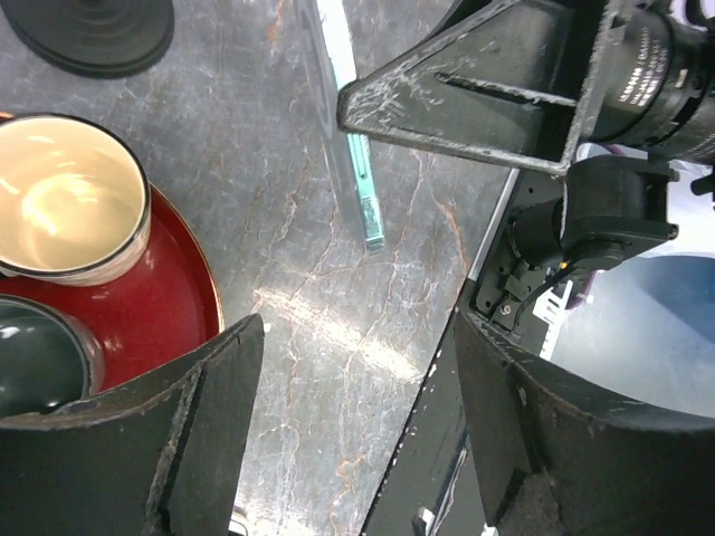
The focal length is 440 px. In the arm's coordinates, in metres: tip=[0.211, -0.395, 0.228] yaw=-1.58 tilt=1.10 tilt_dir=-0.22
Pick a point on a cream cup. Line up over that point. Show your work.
Cream cup: pixel (62, 195)
Going straight down, the gripper lands at: (260, 339)
Error right in the picture ≈ -0.140 m
Error up in the picture ≈ 0.095 m
Picture right, in the arm's axes = (cos(yaw), sin(yaw)) = (cos(-1.58), sin(-1.58)) = (-0.009, -1.000)
Picture up, in the arm's axes = (-sin(yaw), cos(yaw)) = (1.000, -0.009)
Move = error right × picture right + error up × picture up = -0.140 × (-0.009, -1.000) + 0.095 × (1.000, -0.009) = (0.096, 0.139) m
Target = tip + move = (0.211, -0.395) + (0.096, 0.139) = (0.307, -0.256) m
Length of the move = √(0.096² + 0.139²) = 0.169 m
Lined up before the move (within 0.02 m)? 0.169 ≥ 0.02, so no
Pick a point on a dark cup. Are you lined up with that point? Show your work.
Dark cup: pixel (34, 362)
Going straight down, the gripper lands at: (260, 339)
Error right in the picture ≈ -0.145 m
Error up in the picture ≈ -0.016 m
Picture right, in the arm's axes = (cos(yaw), sin(yaw)) = (cos(-1.58), sin(-1.58)) = (-0.009, -1.000)
Picture up, in the arm's axes = (-sin(yaw), cos(yaw)) = (1.000, -0.009)
Move = error right × picture right + error up × picture up = -0.145 × (-0.009, -1.000) + (-0.016) × (1.000, -0.009) = (-0.015, 0.145) m
Target = tip + move = (0.211, -0.395) + (-0.015, 0.145) = (0.196, -0.250) m
Length of the move = √((-0.015)² + 0.145²) = 0.146 m
Lined up (within 0.02 m)? 0.146 ≥ 0.02, so no
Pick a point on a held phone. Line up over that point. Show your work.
Held phone: pixel (352, 146)
Going straight down, the gripper lands at: (260, 339)
Error right in the picture ≈ -0.001 m
Error up in the picture ≈ 0.067 m
Picture right, in the arm's axes = (cos(yaw), sin(yaw)) = (cos(-1.58), sin(-1.58)) = (-0.009, -1.000)
Picture up, in the arm's axes = (-sin(yaw), cos(yaw)) = (1.000, -0.009)
Move = error right × picture right + error up × picture up = -0.001 × (-0.009, -1.000) + 0.067 × (1.000, -0.009) = (0.067, 0.000) m
Target = tip + move = (0.211, -0.395) + (0.067, 0.000) = (0.278, -0.395) m
Length of the move = √(0.067² + 0.000²) = 0.067 m
Lined up before the move (within 0.02 m)? 0.067 ≥ 0.02, so no
